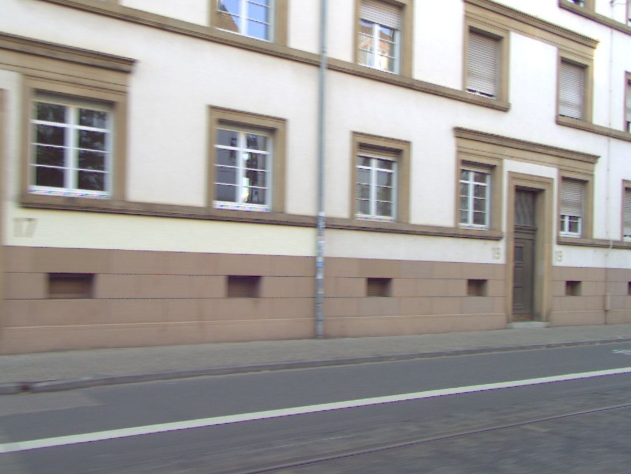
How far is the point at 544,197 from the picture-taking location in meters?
17.5

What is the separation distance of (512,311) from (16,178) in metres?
13.2

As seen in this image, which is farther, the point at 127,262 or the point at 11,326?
the point at 127,262

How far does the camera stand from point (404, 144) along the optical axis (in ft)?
46.4

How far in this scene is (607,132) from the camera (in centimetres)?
1955

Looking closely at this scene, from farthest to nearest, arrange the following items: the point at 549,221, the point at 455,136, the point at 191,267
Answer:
1. the point at 549,221
2. the point at 455,136
3. the point at 191,267

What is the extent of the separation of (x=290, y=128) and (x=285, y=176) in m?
0.95

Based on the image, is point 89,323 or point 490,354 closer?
point 89,323

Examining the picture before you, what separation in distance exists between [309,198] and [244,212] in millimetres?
1630

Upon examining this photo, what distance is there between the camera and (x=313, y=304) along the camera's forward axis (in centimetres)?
1241

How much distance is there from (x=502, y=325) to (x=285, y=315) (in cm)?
672

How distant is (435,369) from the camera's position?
939cm

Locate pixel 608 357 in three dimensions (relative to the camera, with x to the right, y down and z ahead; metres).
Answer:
(5.22, 2.10, 11.48)

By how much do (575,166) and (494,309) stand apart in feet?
17.5

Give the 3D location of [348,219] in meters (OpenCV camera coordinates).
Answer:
(0.65, -0.36, 12.96)

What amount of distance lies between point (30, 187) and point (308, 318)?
5.93m

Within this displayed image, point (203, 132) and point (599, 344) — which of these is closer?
point (203, 132)

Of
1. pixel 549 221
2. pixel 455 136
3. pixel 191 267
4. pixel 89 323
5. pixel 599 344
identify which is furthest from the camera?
pixel 549 221

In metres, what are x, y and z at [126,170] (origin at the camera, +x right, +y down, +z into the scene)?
(-3.26, -1.11, 10.03)

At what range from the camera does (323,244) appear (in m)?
12.6

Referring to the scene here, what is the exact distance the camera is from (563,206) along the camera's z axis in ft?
60.8

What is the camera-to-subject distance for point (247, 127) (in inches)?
466

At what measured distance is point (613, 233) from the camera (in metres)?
19.7
